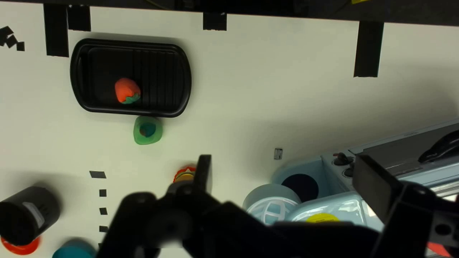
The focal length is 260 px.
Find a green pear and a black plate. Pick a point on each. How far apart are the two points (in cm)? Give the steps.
Green pear: pixel (148, 130), depth ≈ 53.4 cm
Black plate: pixel (164, 77), depth ≈ 56.9 cm
Gap across the image ≈ 11.8 cm
Depth gap = 56.9 - 53.4 = 3.5 cm
Distance = √(gap across the image² + depth gap²) = √(11.8² + 3.5²) = 12.3 cm
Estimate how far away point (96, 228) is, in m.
0.686
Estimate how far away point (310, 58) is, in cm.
55.5
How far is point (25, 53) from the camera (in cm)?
58.1
